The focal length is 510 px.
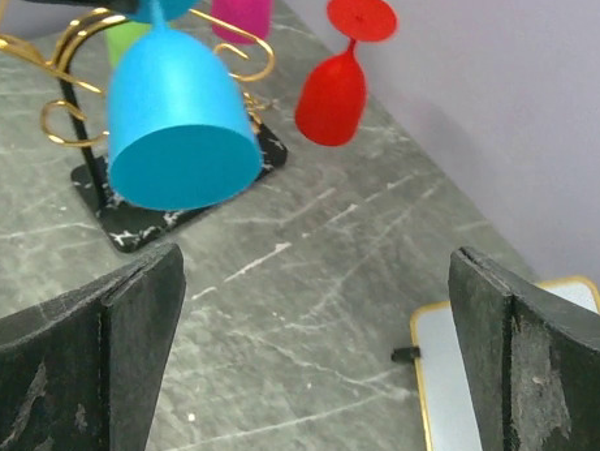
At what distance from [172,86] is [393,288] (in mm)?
466

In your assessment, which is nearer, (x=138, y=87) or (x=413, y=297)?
(x=138, y=87)

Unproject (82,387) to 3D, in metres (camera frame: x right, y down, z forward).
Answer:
(-0.036, 0.027, 0.090)

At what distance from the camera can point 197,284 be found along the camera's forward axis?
637 mm

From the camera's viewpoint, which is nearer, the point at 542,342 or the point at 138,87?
the point at 542,342

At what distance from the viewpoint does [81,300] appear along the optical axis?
99 millimetres

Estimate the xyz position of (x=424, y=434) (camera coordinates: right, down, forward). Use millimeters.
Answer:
(141, 235, 581)

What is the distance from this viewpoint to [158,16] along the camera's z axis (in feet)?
1.08

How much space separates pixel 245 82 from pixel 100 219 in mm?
318

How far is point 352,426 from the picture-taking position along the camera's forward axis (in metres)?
0.58

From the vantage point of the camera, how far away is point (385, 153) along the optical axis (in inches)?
30.60

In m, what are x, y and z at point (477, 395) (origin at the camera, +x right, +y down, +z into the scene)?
(0.043, 0.041, 0.123)

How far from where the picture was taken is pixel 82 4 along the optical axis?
1.139ft

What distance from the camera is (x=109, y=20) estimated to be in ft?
1.48

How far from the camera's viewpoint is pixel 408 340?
63.3 cm

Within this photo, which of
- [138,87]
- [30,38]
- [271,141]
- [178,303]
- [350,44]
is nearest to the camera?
[178,303]

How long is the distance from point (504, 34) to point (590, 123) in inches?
5.63

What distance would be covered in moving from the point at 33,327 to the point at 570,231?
663mm

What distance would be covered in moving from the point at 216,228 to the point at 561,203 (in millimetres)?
441

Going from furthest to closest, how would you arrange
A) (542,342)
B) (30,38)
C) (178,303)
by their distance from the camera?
1. (30,38)
2. (178,303)
3. (542,342)

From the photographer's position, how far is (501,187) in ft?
2.26

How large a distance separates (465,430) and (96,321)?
20.90 inches
